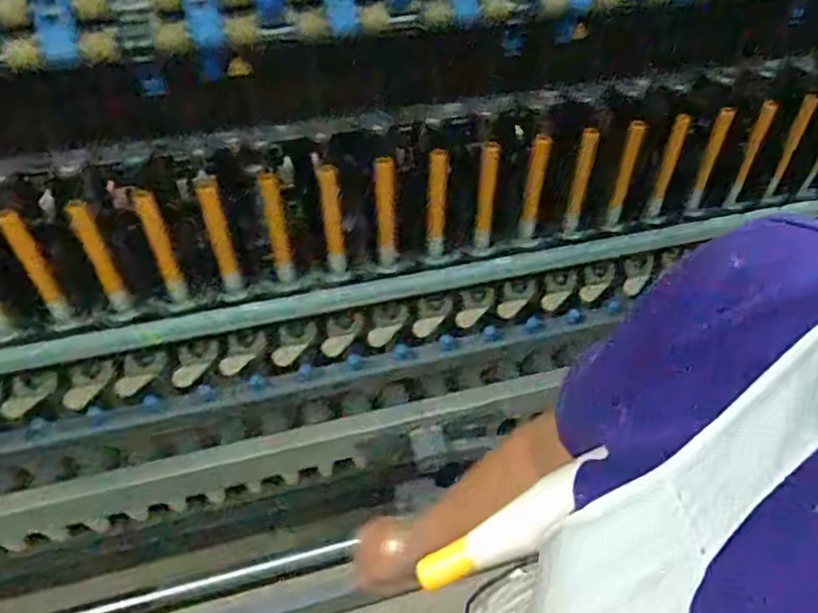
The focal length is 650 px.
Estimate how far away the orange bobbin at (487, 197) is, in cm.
91.5
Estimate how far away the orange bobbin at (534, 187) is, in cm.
92.7
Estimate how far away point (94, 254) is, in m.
0.764
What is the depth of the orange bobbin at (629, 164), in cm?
94.5
